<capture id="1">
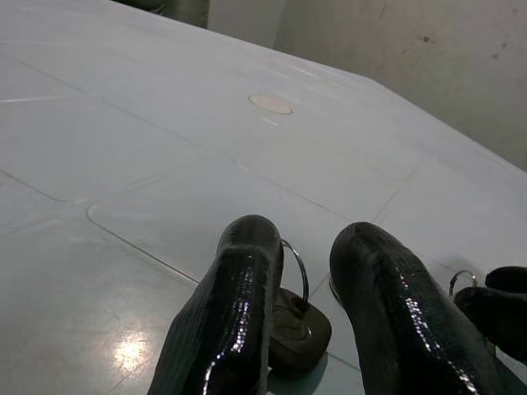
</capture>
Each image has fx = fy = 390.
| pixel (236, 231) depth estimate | 0.093 m |
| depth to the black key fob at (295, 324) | 0.143 m |
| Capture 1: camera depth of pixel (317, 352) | 0.137 m |
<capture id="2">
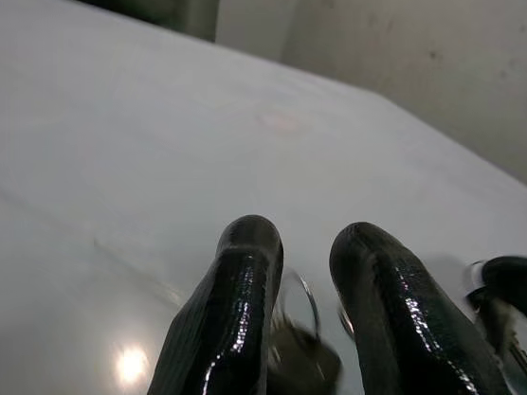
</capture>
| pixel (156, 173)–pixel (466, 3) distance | 0.902 m |
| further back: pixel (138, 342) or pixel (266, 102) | pixel (266, 102) |
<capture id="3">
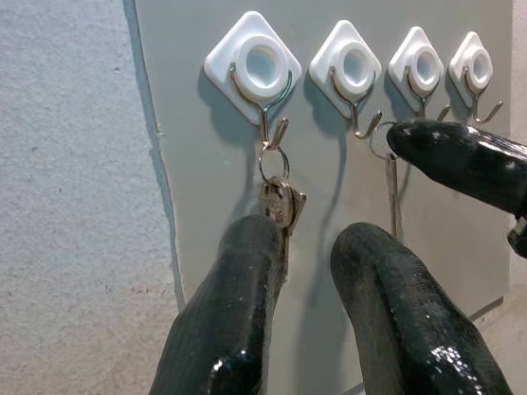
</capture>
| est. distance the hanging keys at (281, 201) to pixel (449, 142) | 0.086 m |
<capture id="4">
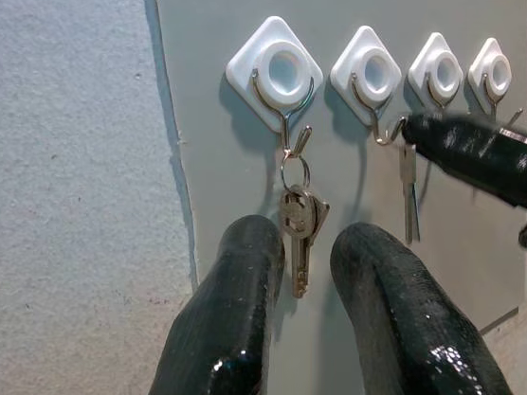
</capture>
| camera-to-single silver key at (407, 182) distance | 0.220 m |
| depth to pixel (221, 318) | 0.061 m |
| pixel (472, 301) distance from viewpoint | 0.278 m |
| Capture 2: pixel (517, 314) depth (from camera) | 0.218 m |
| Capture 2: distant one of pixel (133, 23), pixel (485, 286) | pixel (133, 23) |
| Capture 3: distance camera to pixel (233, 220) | 0.189 m |
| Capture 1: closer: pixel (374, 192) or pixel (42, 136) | pixel (42, 136) |
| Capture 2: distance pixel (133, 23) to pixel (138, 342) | 0.631 m |
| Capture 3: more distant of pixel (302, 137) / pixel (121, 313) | pixel (302, 137) |
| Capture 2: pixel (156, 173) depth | 0.241 m |
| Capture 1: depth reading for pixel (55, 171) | 0.193 m |
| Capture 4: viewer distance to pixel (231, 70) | 0.171 m |
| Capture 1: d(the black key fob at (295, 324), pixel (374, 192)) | 0.177 m |
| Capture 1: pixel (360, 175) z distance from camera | 0.318 m |
